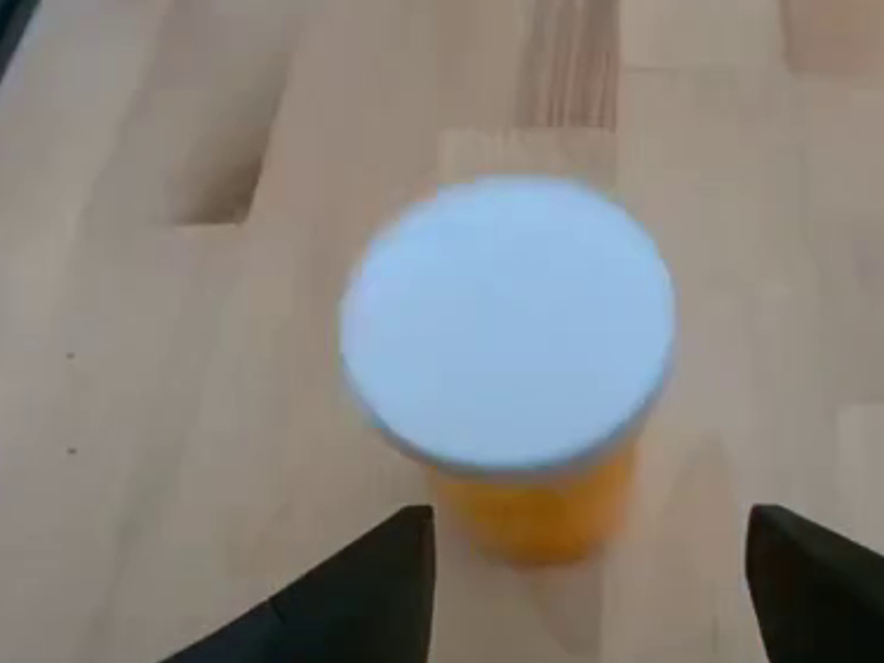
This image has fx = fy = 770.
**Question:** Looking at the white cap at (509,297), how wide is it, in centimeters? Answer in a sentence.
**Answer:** That'd be about 4 centimeters.

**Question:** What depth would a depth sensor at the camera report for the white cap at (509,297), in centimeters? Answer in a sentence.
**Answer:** Its depth is about 10 centimeters.

